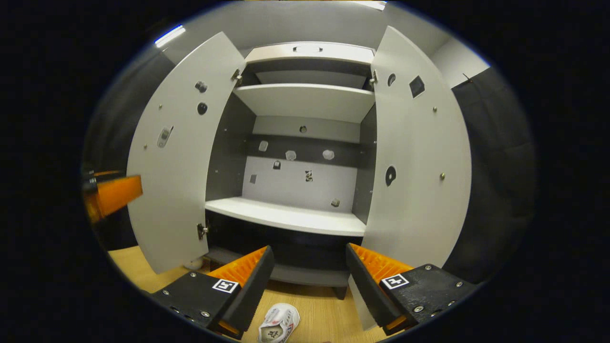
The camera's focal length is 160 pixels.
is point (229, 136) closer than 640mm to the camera Yes
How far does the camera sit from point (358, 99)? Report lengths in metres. Roughly 0.448m
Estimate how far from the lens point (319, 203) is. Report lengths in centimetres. Roughly 66.6cm
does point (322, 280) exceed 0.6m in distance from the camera No
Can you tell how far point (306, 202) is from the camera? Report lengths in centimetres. Roughly 67.1cm
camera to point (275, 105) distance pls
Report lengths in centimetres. Roughly 58.6cm
